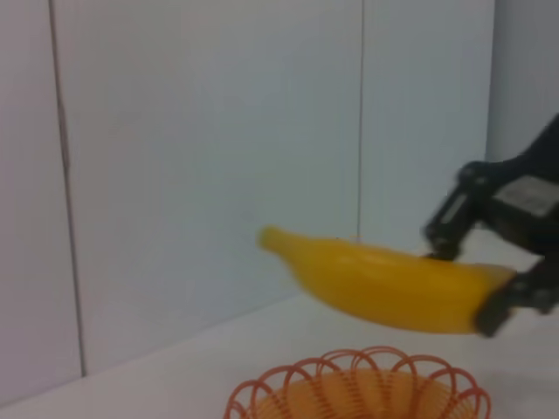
[request] When you look at this picture and think about how far things are from the camera, which would you say is nearer, pixel (490, 113) or pixel (201, 168)?
[reply] pixel (201, 168)
[request] Say the depth of pixel (110, 59). Use inches. A rough figure will do. Number only.
[reply] 17
[request] Pixel (397, 203) vs pixel (182, 174), which is nearer the lens?
[reply] pixel (182, 174)
[request] What is the distance between the camera and pixel (78, 51)? Use inches. A rough figure will do. Number only.
[reply] 16
[request] Depth reading at pixel (151, 290)? Use inches. A rough figure will do. Number only.
[reply] 20
[request] what's the real distance pixel (397, 203) to pixel (490, 113)
Use inches. A rough figure will do. Number only.
[reply] 12
[request] In the actual world, pixel (201, 168) is how far from pixel (110, 59)? Use inches. A rough figure will do. Number only.
[reply] 5
